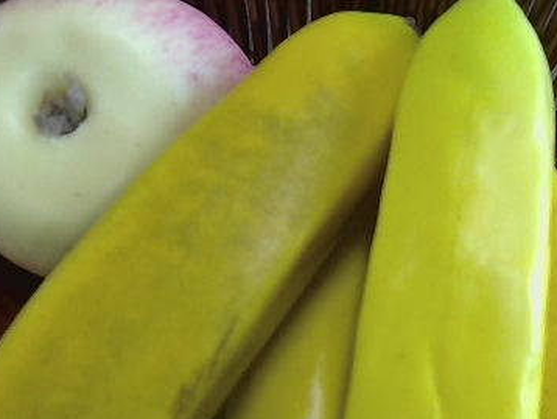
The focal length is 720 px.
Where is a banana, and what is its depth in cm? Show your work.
Location: (91, 399)
Edges: (60, 264), (233, 386)
Size in the image = √((233 − 60)² + (386 − 264)²) = 212 px
Actual size ≈ 4.1 cm
Distance = focal length × actual size ÷ size in the image = 720 × 4.1 ÷ 212 = 13.9 cm
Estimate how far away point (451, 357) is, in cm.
11.8
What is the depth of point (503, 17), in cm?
14.4
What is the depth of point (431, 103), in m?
0.133
